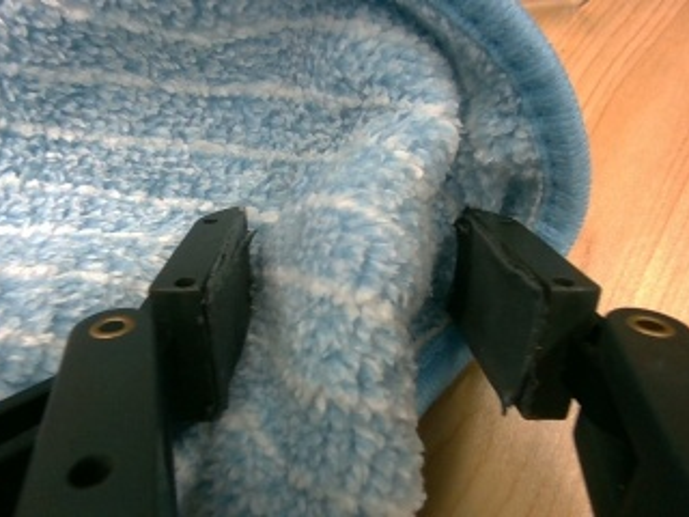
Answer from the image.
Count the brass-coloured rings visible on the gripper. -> Two
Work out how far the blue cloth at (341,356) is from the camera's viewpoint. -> 7.1 cm
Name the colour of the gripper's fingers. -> Black
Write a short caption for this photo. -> A robot gripper pinches a fold of fluffy blue striped cloth above a wooden surface.
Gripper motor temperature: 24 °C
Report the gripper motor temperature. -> The gripper motor temperature is 24 °C.
